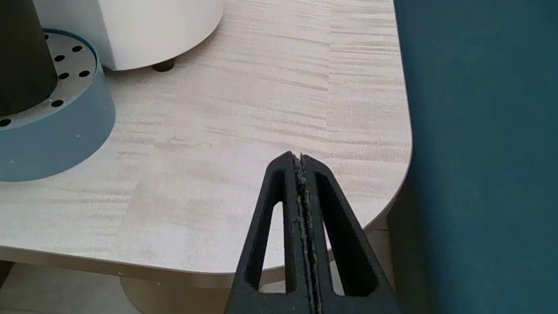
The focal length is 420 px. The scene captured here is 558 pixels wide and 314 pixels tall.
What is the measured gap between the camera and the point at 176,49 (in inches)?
14.69

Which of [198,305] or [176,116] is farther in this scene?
[198,305]

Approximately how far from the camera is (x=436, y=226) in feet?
2.19

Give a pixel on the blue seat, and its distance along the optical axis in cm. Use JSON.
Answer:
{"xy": [521, 179], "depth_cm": 72.9}

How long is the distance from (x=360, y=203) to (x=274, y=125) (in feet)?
0.32

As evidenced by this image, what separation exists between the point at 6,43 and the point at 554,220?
752 millimetres

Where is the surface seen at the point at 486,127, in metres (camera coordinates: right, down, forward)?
(0.391, -0.055, 0.813)

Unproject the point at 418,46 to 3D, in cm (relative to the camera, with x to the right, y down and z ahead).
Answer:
(32.0, -25.3, 99.4)

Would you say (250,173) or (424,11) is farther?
(424,11)

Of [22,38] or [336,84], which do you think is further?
[336,84]

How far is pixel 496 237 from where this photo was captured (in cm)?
64.4

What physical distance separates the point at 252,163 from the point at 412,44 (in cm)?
79.8

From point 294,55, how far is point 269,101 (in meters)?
0.07

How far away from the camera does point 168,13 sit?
34.7cm

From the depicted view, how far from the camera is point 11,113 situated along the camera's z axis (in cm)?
26.9

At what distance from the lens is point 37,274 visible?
104.3 cm

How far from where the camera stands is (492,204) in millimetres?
688

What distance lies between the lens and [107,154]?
316 millimetres
